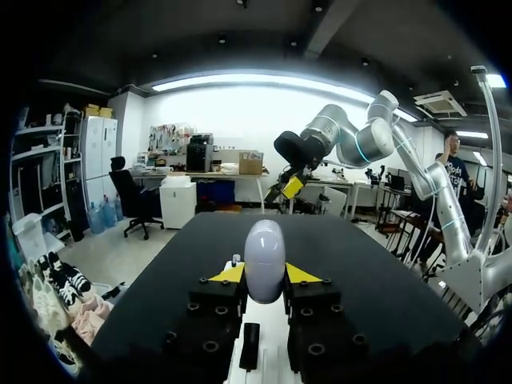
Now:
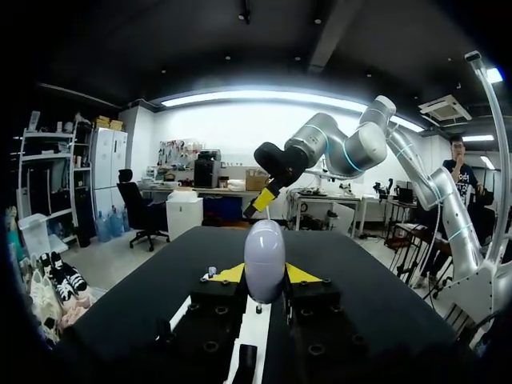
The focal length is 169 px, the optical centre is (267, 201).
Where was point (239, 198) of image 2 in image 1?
[232, 182]
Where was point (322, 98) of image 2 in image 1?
[318, 84]
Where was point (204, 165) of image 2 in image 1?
[196, 149]
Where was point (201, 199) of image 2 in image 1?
[194, 184]
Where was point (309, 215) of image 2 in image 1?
[301, 198]
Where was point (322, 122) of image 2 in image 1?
[334, 114]
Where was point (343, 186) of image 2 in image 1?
[336, 171]
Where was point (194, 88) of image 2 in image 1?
[186, 72]
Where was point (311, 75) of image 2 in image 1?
[307, 61]
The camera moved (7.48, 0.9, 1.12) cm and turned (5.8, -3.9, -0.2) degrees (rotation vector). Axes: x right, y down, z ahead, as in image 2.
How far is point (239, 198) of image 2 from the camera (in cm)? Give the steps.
In image 1: (232, 182)
Lens distortion: small
With the camera's turn undone = (232, 182) rotated by (-5.8, 3.9, 0.2) degrees = (244, 199)
Disparity in x = 244 - 239 = 5 px, too small to triangulate
Depth ≈ 294.9 cm
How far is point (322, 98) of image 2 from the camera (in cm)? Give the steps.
In image 1: (318, 84)
Lens distortion: too large to triangulate
Depth ≈ 247.4 cm
